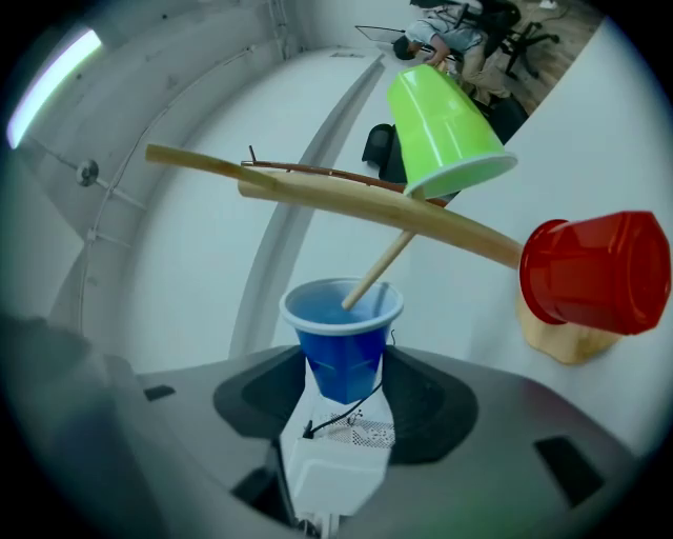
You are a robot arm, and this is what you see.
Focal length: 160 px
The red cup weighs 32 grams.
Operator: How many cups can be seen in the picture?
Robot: There are three cups.
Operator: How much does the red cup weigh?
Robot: 32 grams
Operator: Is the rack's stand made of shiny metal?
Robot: No, it looks wooden.
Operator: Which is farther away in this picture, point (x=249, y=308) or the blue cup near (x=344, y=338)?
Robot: point (x=249, y=308)
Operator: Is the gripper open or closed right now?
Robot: Closed on a cup
